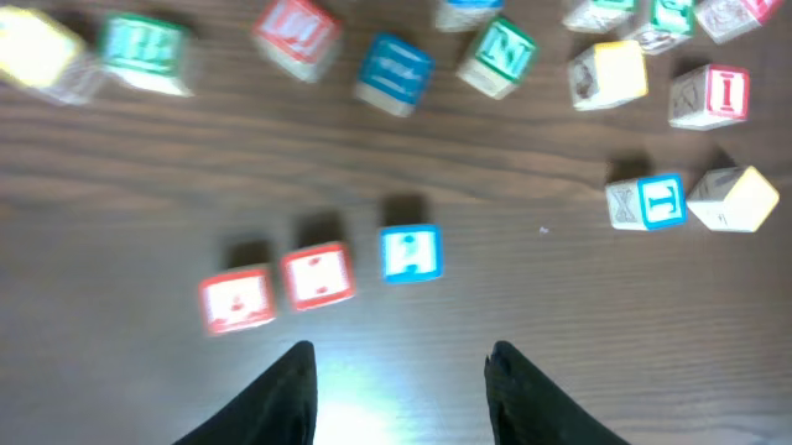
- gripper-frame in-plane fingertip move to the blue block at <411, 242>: 0.3 inches to the right, then 1.4 inches down.
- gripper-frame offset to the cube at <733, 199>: 8.4 inches to the right, then 1.0 inches down, then 6.4 inches forward.
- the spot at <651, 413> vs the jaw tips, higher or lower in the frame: Lower.
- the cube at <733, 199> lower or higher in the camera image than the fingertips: Higher.
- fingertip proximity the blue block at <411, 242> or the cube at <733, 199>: The blue block.
